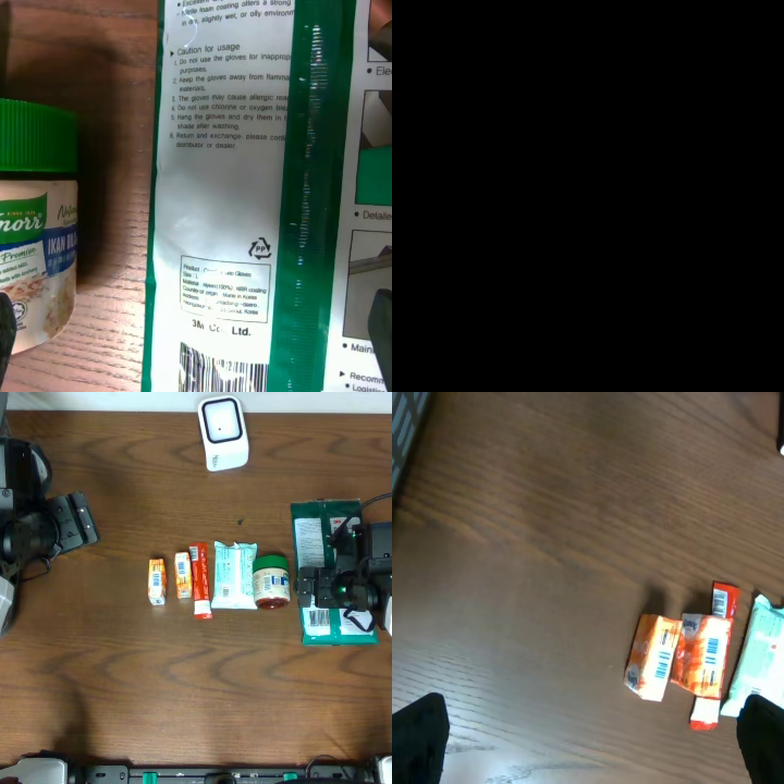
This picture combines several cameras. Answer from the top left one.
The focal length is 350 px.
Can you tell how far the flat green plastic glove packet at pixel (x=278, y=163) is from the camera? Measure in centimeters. Around 12.7 cm.
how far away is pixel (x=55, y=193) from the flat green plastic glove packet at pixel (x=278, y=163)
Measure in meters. They're about 0.079 m apart.
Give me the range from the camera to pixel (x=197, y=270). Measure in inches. Estimated at 5.3 in.
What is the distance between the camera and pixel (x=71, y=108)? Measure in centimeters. That's 15.8 cm.
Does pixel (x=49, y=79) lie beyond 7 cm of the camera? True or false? true
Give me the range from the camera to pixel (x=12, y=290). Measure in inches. It's 4.3 in away.
